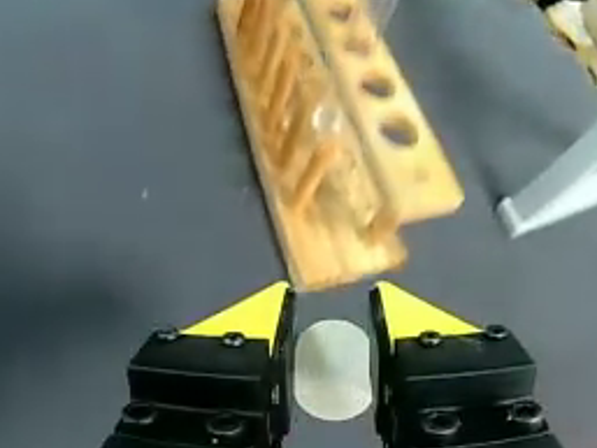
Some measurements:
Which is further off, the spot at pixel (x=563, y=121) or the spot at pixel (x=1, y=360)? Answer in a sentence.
Ranking the spot at pixel (x=563, y=121) and the spot at pixel (x=1, y=360) by depth, the farther comes out as the spot at pixel (x=563, y=121).
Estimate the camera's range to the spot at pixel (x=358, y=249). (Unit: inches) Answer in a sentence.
From where the picture was taken, the spot at pixel (x=358, y=249) is about 11.2 inches away.
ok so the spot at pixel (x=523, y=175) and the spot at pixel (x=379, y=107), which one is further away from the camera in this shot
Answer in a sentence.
Measured from the camera, the farther of the spot at pixel (x=523, y=175) and the spot at pixel (x=379, y=107) is the spot at pixel (x=523, y=175).
